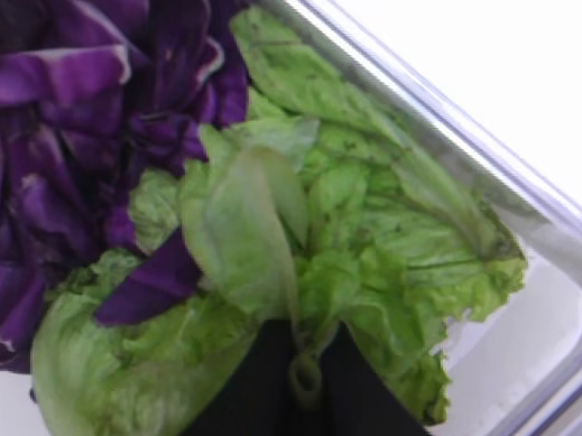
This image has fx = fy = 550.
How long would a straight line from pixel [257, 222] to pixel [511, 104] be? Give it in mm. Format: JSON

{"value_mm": 76}

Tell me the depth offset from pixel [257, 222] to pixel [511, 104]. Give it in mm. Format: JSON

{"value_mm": 25}

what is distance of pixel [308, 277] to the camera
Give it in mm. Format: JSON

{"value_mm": 117}

